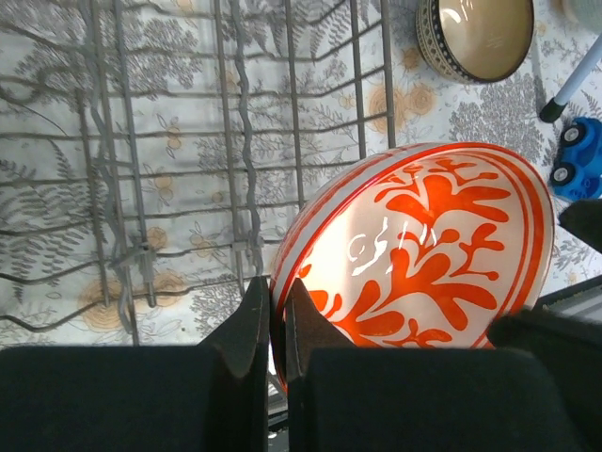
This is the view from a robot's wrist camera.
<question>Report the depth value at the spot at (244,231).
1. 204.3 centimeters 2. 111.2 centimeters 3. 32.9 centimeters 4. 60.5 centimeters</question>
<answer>3</answer>
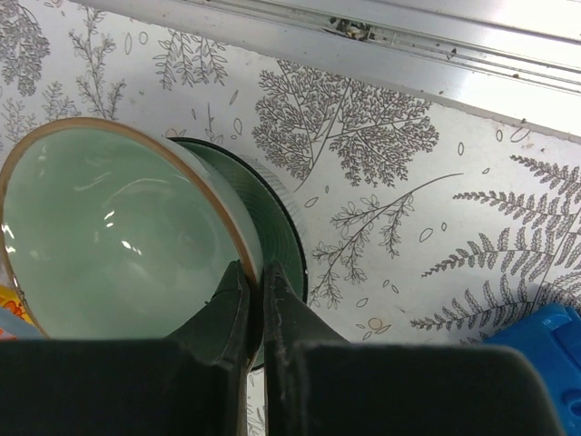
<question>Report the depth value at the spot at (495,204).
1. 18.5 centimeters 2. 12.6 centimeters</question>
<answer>1</answer>
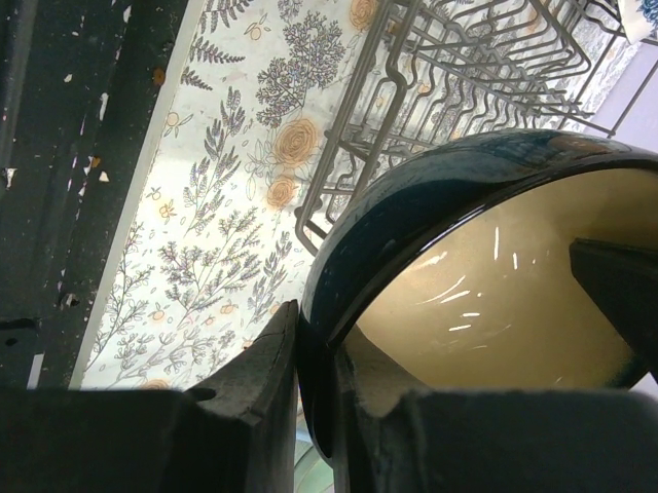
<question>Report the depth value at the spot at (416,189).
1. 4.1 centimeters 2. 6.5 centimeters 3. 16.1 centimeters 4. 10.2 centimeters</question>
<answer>4</answer>
